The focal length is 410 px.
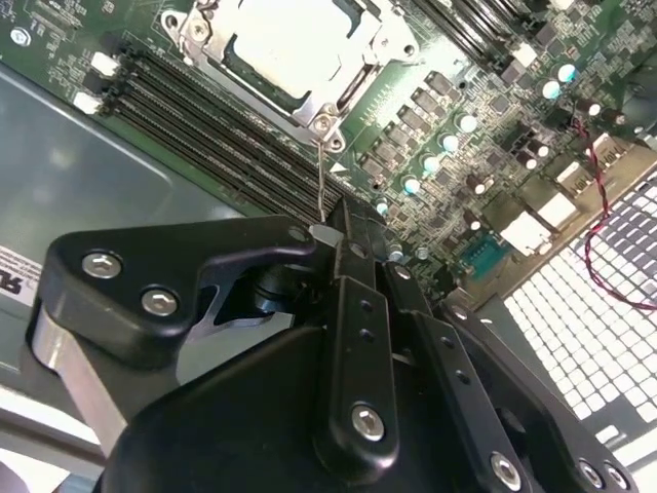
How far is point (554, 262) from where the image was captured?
0.20 meters

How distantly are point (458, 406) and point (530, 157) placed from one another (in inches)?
6.86

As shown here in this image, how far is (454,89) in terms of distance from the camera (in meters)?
0.20

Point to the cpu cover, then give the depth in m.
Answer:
[385, 46], 0.186 m

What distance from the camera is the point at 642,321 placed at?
154 millimetres

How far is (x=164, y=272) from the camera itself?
0.08 meters

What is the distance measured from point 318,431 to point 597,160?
0.21m

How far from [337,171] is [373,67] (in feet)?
0.18

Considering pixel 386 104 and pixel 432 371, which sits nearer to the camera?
pixel 432 371

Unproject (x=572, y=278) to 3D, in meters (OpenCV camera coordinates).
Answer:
(0.116, 0.016, 0.191)

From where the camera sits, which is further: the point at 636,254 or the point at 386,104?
the point at 386,104

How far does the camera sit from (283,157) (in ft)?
0.70

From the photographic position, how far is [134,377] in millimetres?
66

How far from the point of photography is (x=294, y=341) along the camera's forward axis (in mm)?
81

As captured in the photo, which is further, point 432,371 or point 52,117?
point 52,117

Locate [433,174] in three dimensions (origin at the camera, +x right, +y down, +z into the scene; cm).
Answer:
(5.8, -3.8, 22.1)

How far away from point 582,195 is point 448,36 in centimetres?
10.6

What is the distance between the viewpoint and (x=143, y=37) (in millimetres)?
186
